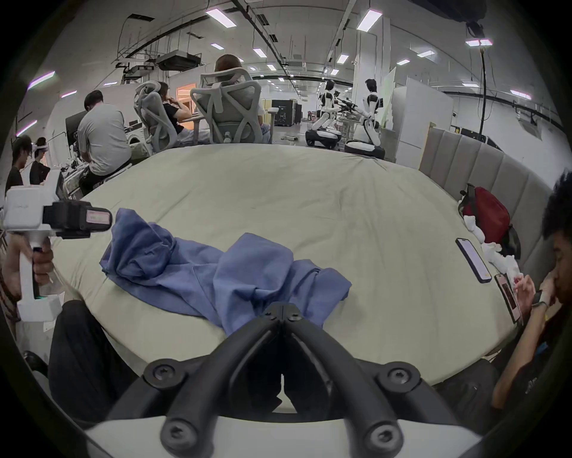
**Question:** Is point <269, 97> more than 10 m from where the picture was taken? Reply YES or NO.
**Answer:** NO

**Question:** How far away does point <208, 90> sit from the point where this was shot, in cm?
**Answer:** Approx. 75.7 cm

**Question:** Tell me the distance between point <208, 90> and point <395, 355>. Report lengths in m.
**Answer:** Approx. 1.350 m

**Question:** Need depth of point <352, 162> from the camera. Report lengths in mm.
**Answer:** Approx. 792 mm

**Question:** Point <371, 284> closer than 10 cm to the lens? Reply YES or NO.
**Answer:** NO

